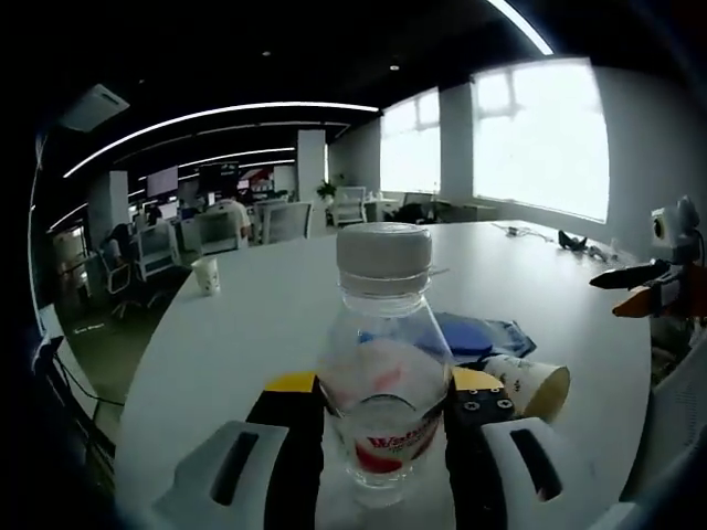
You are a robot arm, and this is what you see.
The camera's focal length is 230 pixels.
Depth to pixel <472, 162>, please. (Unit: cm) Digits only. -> 259.5
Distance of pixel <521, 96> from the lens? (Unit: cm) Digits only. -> 168.5
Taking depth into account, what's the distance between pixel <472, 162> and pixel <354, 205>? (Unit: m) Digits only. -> 1.769
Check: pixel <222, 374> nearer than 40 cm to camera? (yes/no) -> yes
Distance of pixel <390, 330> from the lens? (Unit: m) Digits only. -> 0.078
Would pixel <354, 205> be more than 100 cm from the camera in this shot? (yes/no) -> yes
